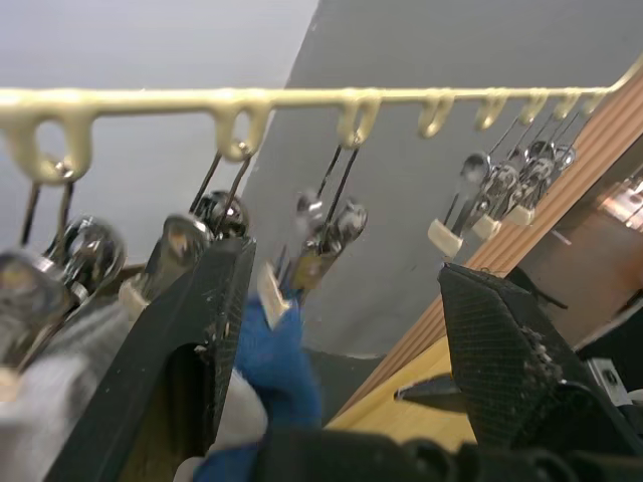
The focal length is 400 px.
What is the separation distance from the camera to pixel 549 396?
0.208 ft

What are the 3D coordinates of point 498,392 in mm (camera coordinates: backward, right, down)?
(-74, 34, 29)

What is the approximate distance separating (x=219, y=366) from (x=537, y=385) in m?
0.054

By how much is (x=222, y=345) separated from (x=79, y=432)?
23 millimetres

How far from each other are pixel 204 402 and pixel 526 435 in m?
0.057

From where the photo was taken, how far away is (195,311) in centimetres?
6.9

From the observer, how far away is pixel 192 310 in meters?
0.069

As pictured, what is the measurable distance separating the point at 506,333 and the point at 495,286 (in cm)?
1.4

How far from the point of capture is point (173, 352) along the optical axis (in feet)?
0.204

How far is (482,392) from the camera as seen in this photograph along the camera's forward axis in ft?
0.262

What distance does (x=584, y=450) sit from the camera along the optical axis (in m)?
0.063

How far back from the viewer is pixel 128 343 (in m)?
0.065

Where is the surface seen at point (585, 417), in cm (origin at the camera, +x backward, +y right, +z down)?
(-6.2, 4.3, 2.8)

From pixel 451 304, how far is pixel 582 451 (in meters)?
0.044

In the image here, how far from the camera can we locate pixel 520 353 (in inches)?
2.75

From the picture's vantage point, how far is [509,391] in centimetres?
7.1

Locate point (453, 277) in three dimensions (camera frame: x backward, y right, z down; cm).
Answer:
(-10.6, 3.6, 1.0)
